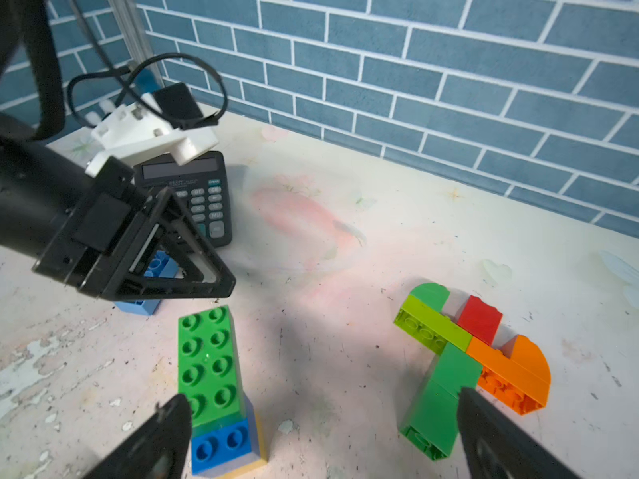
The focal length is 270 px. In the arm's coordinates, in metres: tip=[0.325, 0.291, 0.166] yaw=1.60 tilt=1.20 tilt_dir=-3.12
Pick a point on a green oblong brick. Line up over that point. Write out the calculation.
Green oblong brick: pixel (209, 361)
Going straight down, the gripper lands at: (314, 463)
Gap right in the picture: about -0.064 m
Gap up in the picture: about 0.034 m
Picture right, in the arm's axes = (cos(yaw), sin(yaw)) = (cos(1.60), sin(1.60)) = (-0.029, 1.000)
Picture up, in the arm's axes = (-sin(yaw), cos(yaw)) = (-1.000, -0.029)
Move = gap right * picture right + gap up * picture up = -0.064 * (-0.029, 1.000) + 0.034 * (-1.000, -0.029) = (-0.032, -0.065) m
Target = tip + move = (0.325, 0.291) + (-0.032, -0.065) = (0.293, 0.226) m
Length of the move = sqrt((-0.032)^2 + (-0.065)^2) = 0.072 m
Lined up before moving (within 0.02 m)? 0.072 >= 0.02, so no
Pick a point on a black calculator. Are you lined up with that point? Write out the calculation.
Black calculator: pixel (196, 195)
Going straight down, the gripper lands at: (314, 463)
Gap right in the picture: about -0.166 m
Gap up in the picture: about 0.268 m
Picture right, in the arm's axes = (cos(yaw), sin(yaw)) = (cos(1.60), sin(1.60)) = (-0.029, 1.000)
Picture up, in the arm's axes = (-sin(yaw), cos(yaw)) = (-1.000, -0.029)
Move = gap right * picture right + gap up * picture up = -0.166 * (-0.029, 1.000) + 0.268 * (-1.000, -0.029) = (-0.263, -0.174) m
Target = tip + move = (0.325, 0.291) + (-0.263, -0.174) = (0.062, 0.117) m
Length of the move = sqrt((-0.263)^2 + (-0.174)^2) = 0.315 m
Lined up (within 0.02 m)? 0.315 >= 0.02, so no
